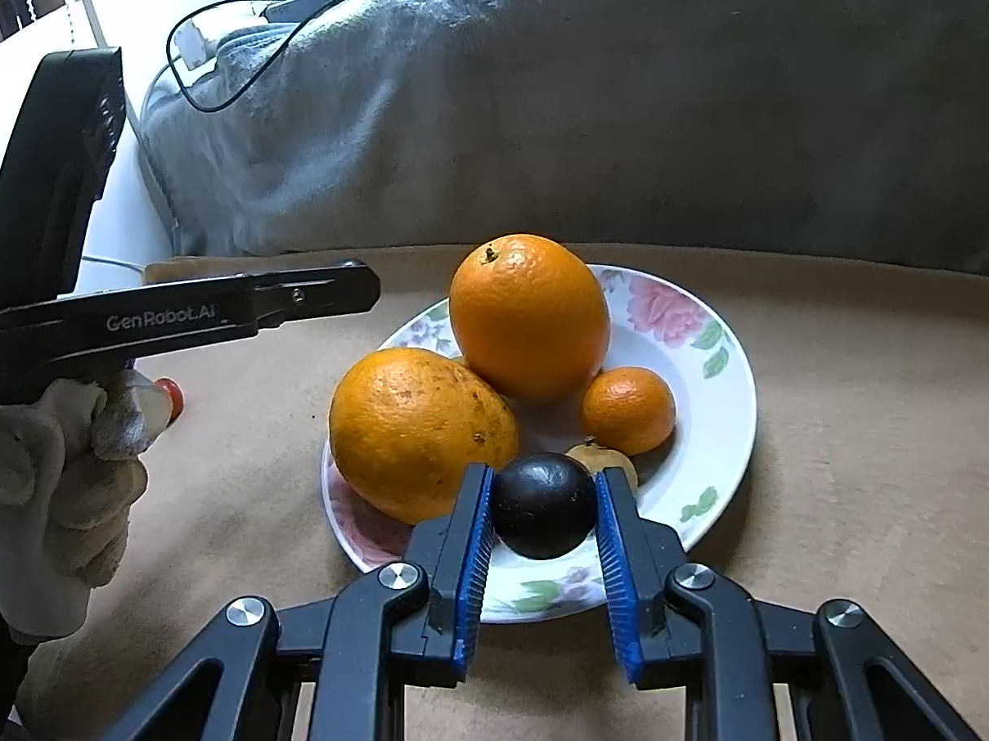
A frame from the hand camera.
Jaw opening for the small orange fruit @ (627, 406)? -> 1.4 inches
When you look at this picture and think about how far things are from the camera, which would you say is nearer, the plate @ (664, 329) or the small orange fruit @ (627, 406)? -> the small orange fruit
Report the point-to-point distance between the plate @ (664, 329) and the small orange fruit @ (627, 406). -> 2.2 inches
